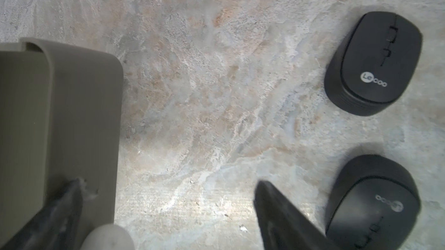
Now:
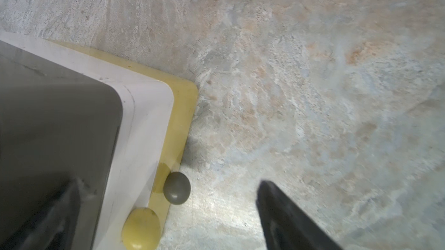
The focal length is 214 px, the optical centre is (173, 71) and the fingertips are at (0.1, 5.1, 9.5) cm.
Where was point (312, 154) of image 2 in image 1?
[203, 98]
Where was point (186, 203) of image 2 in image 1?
[121, 168]
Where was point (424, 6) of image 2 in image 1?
out of view
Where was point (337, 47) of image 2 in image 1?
[206, 16]
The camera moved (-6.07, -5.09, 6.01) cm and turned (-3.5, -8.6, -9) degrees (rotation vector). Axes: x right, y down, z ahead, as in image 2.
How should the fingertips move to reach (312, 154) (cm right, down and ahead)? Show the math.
Match in image 1: (203, 98)
Lens distortion: small
Corrected for the turn = (203, 98) rotated by (3.5, 8.6, 9) degrees = (233, 92)
Disparity in x = 233 - 312 = -79 px
Pixels from centre = 233 - 173 = 60 px
Depth = (focal length × move right - pixels from centre × move ahead) / disparity = (214 × (-6.07) - 60 × 6.01) / (-79) = (-1298.98 - 360.6) / (-79) = -1659.58 / (-79) = 21.0 cm
Right of the camera ≈ 13.7 cm
Down from the camera ≈ 7.6 cm
Offset = (right, down, depth) - fingertips = (13.7, 7.6, 21.0) - (0.1, 5.1, 9.5) = (13.6, 2.5, 11.5) cm
Would closing now pinch that exact spot? no
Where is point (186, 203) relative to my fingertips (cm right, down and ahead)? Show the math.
Match in image 1: (121, 168)
Lens distortion: small
Corrected for the turn = (121, 168) rotated by (3.5, 8.6, 9) degrees = (142, 144)
Disparity in y = 144 - 203 = -59 px
Pixels from centre = 144 - 71 = 73 px
Depth = (focal length × move down - pixels from centre × move ahead) / disparity = (214 × (-5.09) - 73 × 6.01) / (-59) = (-1089.26 - 438.73) / (-59) = -1527.99 / (-59) = 25.9 cm
Right of the camera ≈ 1.6 cm
Down from the camera ≈ 14.9 cm
Offset = (right, down, depth) - fingertips = (1.6, 14.9, 25.9) - (0.1, 5.1, 9.5) = (1.5, 9.8, 16.4) cm
Would closing now pinch that exact spot? no
